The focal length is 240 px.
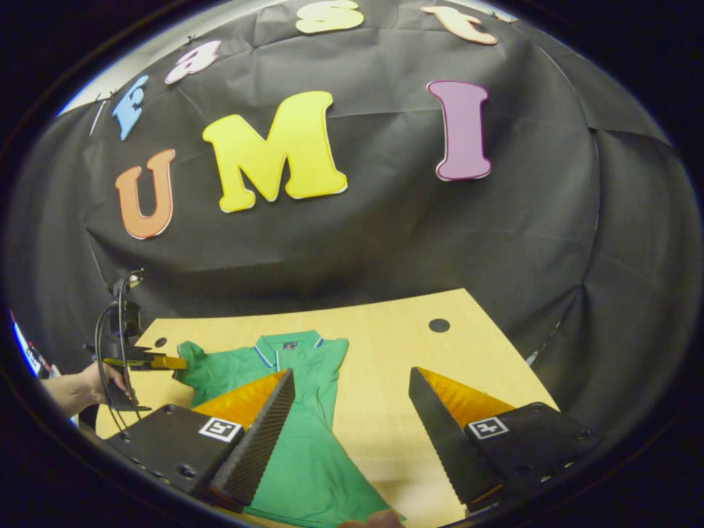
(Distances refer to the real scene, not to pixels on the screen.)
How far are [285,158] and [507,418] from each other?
1.986ft

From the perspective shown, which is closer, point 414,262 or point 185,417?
point 185,417

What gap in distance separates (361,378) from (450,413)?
39.2 cm

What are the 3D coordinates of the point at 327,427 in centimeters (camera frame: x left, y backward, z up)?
(4.2, -31.0, -31.7)

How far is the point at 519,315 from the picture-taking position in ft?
2.059

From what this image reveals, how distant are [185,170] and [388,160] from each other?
54.7 centimetres

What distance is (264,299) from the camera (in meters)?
0.688

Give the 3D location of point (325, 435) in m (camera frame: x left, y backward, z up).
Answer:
(0.045, -0.291, -0.326)

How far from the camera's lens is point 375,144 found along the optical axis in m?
0.480

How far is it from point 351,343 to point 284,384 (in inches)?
16.92

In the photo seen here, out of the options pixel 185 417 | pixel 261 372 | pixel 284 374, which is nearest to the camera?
pixel 185 417

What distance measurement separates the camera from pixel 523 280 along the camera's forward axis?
597 millimetres

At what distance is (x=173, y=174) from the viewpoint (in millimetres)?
482

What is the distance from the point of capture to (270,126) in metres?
0.451

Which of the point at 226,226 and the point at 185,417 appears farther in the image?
the point at 226,226

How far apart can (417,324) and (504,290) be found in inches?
12.97

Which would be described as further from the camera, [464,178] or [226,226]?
[226,226]

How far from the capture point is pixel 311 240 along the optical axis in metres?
0.604

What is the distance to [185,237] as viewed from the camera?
1.884 feet

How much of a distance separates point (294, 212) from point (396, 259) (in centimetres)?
30.5

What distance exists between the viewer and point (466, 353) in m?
0.440

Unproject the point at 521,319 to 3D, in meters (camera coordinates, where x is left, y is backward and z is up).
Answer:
(-0.581, -0.629, -0.209)

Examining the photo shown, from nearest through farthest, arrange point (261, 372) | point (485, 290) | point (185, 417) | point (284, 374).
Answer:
1. point (185, 417)
2. point (284, 374)
3. point (261, 372)
4. point (485, 290)
